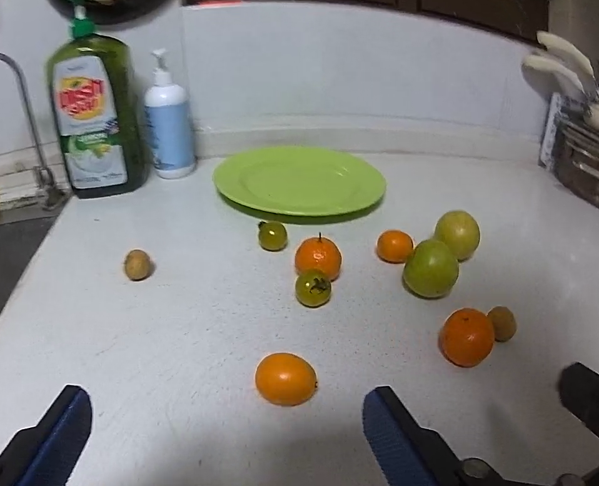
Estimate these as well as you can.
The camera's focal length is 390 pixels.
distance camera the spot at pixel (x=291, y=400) 221 millimeters
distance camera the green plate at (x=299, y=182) 513 millimeters
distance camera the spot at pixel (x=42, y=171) 466 millimeters
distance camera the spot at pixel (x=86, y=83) 391 millimeters
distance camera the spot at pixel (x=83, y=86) 392 millimeters
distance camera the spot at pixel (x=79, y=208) 454 millimeters
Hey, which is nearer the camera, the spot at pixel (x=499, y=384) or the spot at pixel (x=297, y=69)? the spot at pixel (x=499, y=384)
